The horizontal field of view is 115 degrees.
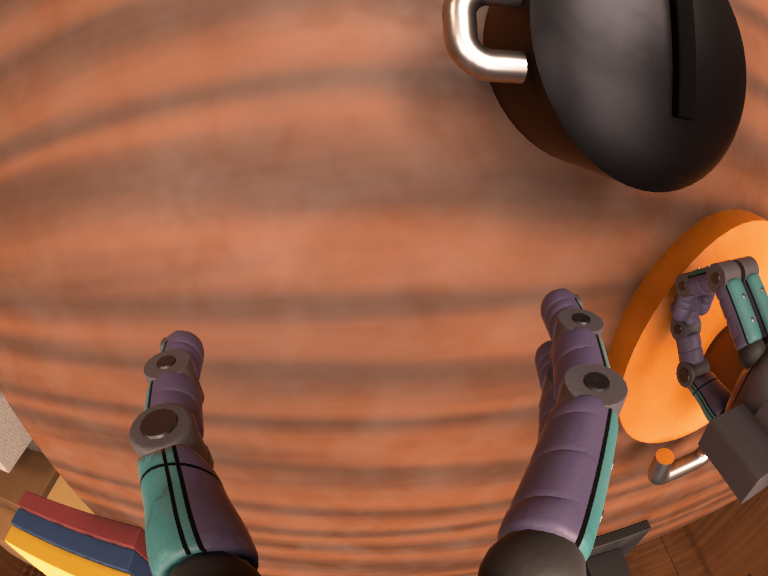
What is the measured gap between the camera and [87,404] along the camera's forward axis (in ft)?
0.69

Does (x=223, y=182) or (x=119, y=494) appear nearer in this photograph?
(x=223, y=182)

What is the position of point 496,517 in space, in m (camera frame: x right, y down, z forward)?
(0.095, 0.193, 0.272)

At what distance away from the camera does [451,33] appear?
8.7cm

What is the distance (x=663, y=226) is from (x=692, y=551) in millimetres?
3151

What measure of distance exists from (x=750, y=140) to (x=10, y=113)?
412 millimetres

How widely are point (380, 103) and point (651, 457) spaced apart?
34.1 cm

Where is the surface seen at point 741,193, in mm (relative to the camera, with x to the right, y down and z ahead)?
(209, -55, 149)

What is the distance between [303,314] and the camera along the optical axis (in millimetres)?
177

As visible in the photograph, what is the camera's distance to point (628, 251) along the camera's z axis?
165mm

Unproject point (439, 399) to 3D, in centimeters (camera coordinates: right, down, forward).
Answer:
(3.1, 6.2, 20.4)

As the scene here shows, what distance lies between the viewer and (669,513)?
32.3 centimetres

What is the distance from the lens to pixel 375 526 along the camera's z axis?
0.27 metres

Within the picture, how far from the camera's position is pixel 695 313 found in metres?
0.14

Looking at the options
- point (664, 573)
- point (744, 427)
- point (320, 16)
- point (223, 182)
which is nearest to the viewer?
point (744, 427)

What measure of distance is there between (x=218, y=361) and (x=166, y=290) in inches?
1.87

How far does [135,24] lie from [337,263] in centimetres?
14.5

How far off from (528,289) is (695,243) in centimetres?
9.8

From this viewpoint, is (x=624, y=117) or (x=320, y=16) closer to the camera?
(x=624, y=117)

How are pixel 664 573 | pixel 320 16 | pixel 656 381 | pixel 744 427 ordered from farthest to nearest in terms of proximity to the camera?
pixel 664 573 > pixel 656 381 > pixel 320 16 > pixel 744 427

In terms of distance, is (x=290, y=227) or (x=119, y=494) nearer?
(x=290, y=227)

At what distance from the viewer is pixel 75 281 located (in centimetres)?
16.6

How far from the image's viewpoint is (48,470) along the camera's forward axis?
1.33 metres
